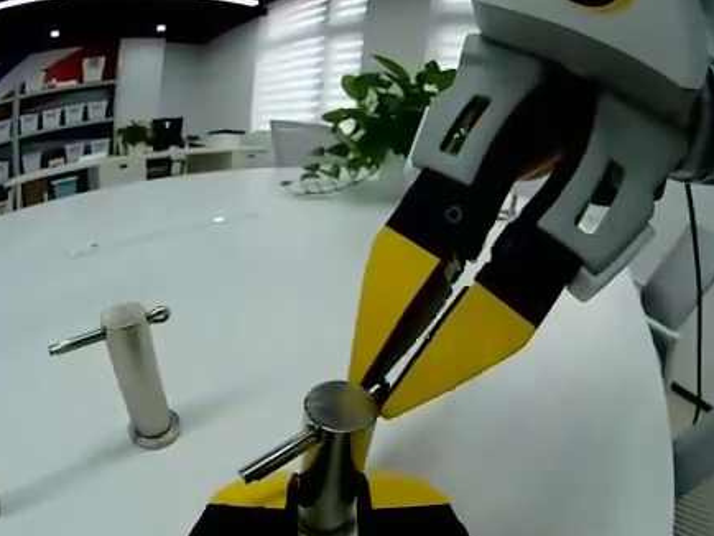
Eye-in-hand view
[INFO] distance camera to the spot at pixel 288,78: 3316mm
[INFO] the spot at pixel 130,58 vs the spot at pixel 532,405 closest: The spot at pixel 532,405
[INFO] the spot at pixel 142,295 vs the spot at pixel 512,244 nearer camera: The spot at pixel 512,244
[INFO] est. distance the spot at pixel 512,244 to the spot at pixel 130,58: 5517mm
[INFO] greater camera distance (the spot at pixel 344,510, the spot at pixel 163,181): The spot at pixel 163,181
